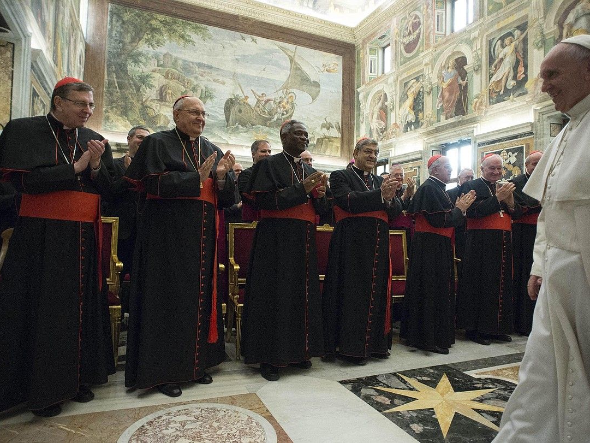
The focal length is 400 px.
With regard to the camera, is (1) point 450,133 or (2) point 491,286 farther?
(1) point 450,133

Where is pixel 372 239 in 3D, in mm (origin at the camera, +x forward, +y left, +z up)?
(3808, -734, -171)

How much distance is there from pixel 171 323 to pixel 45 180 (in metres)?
1.26

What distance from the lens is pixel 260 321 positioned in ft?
11.1

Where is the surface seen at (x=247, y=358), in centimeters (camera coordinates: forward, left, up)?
(333, 39, -114)

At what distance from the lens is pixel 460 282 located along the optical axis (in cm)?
499

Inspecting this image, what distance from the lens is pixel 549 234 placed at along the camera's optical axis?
188cm

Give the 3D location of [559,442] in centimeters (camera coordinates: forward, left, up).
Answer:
(164, -108, -90)

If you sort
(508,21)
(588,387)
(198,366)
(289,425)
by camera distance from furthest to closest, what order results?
(508,21) → (198,366) → (289,425) → (588,387)

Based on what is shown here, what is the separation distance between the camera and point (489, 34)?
10.7 metres

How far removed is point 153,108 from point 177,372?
12.2 metres

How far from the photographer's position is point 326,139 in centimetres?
1614

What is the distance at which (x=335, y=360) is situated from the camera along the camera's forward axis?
12.5 feet

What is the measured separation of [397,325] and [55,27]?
8367 millimetres

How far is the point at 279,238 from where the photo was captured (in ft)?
11.2

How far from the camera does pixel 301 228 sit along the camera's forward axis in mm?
3494

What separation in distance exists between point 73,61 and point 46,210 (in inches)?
376

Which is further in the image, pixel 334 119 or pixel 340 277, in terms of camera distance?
pixel 334 119

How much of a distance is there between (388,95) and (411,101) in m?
1.34

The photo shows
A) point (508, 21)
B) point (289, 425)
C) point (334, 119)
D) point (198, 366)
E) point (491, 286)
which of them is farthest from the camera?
point (334, 119)

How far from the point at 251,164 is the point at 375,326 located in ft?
36.1

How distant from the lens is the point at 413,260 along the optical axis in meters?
4.45
